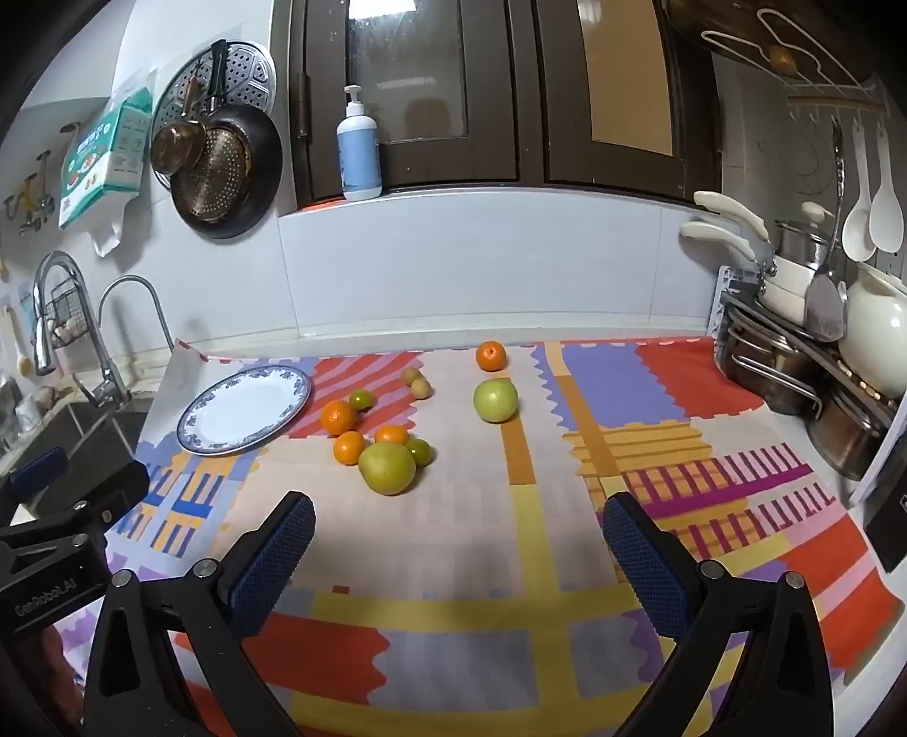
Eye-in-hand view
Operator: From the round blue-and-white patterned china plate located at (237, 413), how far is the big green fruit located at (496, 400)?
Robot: Just about 36.3 cm.
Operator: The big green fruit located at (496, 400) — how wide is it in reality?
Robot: I'd put it at 4.9 cm.
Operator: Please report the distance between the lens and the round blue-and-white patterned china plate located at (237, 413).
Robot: I'd say 43.0 cm.
